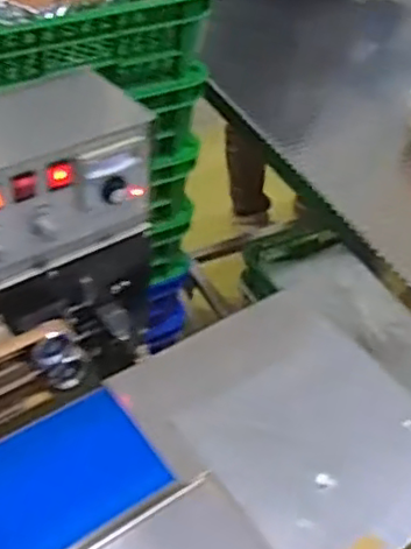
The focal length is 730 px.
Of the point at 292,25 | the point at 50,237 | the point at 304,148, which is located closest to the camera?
the point at 50,237

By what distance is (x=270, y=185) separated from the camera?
2.191m

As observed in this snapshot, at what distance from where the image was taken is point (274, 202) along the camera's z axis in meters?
2.207

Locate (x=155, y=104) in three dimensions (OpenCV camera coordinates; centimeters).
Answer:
(-7.1, -24.3, 103.0)

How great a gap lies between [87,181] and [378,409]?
0.409 m

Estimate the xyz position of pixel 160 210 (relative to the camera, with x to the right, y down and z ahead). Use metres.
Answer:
(-0.074, -0.104, 1.181)

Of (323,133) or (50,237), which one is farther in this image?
(323,133)

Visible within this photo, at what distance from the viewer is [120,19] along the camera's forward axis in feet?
3.030

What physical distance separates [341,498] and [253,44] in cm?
122.8

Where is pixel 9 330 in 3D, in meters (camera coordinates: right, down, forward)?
(-0.206, 0.059, 0.767)

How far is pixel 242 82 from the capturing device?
178.9cm

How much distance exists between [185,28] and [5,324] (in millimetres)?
484

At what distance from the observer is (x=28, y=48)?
0.879 meters

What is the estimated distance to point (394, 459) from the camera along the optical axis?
0.799m

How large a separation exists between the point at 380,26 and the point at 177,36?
800 mm

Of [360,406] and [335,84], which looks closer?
[360,406]

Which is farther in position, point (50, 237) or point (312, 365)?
point (312, 365)

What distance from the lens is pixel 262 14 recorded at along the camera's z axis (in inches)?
65.78

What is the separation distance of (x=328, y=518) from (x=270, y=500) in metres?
0.058

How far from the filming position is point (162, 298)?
4.374 feet

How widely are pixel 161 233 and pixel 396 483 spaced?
566 millimetres

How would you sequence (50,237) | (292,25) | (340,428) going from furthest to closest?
(292,25) > (340,428) > (50,237)

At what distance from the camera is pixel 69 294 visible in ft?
2.630
